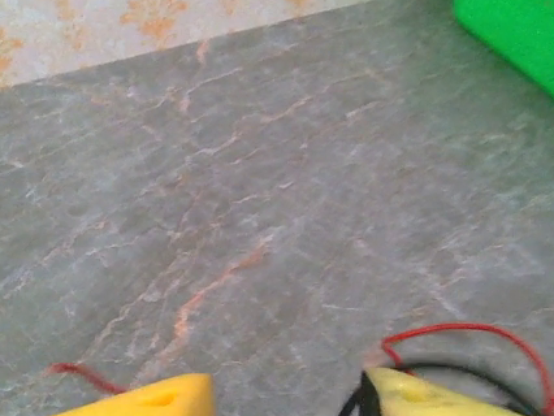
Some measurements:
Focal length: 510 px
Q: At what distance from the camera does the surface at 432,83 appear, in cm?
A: 44.5
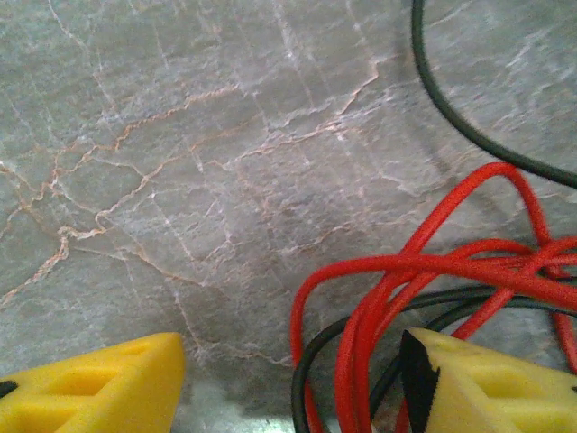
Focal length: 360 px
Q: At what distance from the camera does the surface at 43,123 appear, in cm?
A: 10.7
